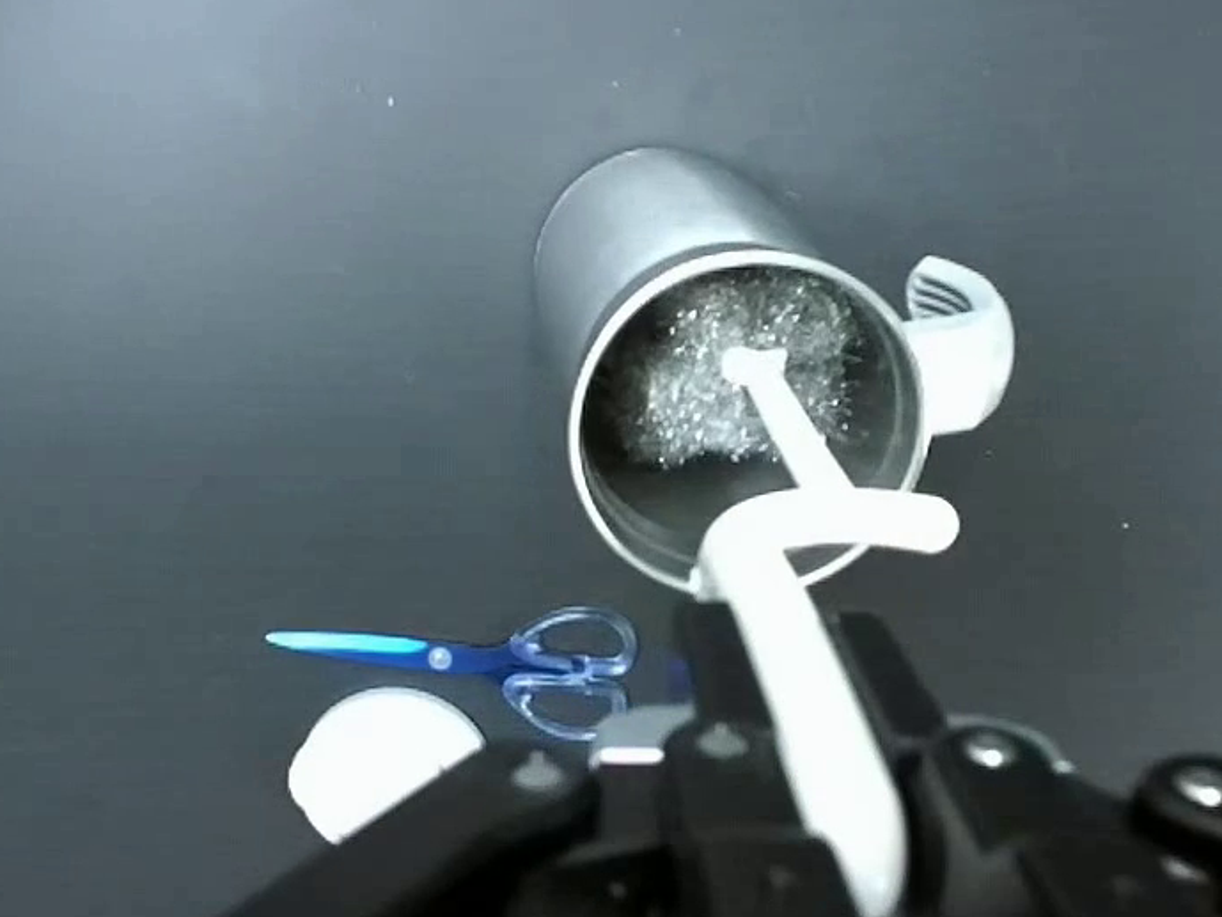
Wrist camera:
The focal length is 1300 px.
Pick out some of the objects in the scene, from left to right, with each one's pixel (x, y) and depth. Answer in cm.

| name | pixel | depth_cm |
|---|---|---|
| white round object | [371, 749] | 57.8 |
| blue scissors | [525, 667] | 57.7 |

